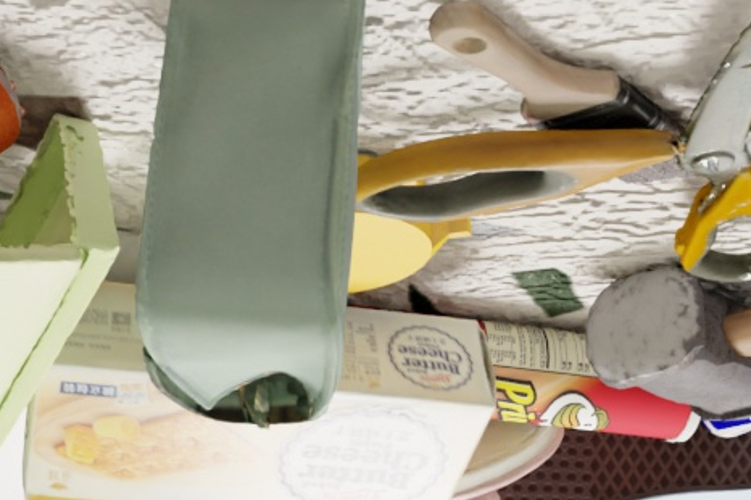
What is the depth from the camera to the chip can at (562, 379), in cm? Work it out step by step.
Edge pixels: (495, 394), (701, 419)
Real span parallel to the image plane ≈ 10.7 cm
Apparent span = √((701 - 495)² + (419 - 394)²) = 208 px
Focal length ≈ 1480 px
Depth = focal length × real span / apparent span = 1480 × 10.7 / 208 = 76.1 cm
